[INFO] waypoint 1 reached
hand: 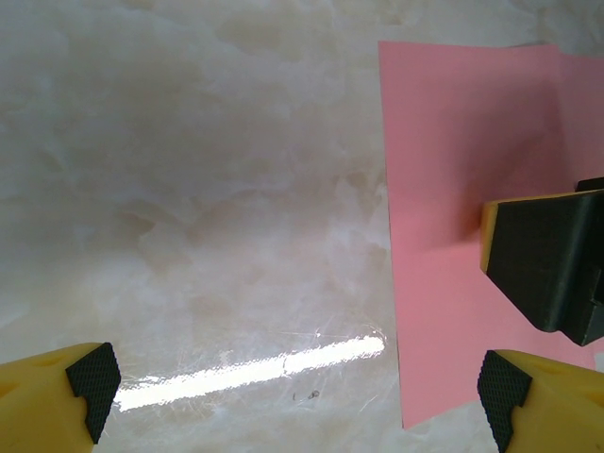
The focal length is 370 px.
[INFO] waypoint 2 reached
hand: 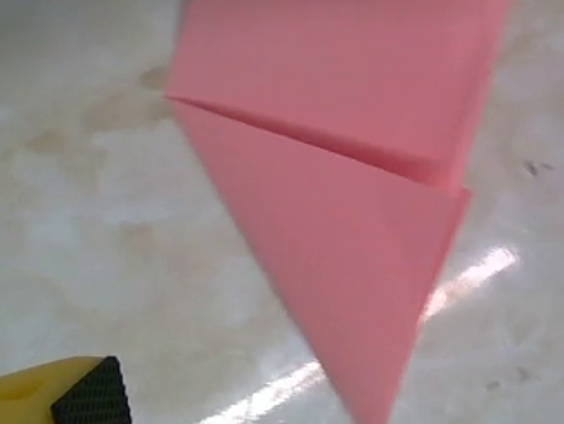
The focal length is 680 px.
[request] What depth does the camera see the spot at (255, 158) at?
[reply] 0.219 m
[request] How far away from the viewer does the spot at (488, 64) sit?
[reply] 0.199 m
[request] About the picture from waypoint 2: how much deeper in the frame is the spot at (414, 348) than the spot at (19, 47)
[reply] 0.048 m
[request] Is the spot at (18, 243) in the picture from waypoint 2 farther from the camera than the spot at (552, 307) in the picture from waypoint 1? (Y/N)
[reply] Y
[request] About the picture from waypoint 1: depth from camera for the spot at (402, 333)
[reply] 0.190 m
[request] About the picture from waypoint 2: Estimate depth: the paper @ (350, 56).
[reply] 0.204 m
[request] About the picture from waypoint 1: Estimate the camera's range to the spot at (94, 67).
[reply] 0.129 m
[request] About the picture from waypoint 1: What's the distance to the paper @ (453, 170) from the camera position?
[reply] 0.193 m
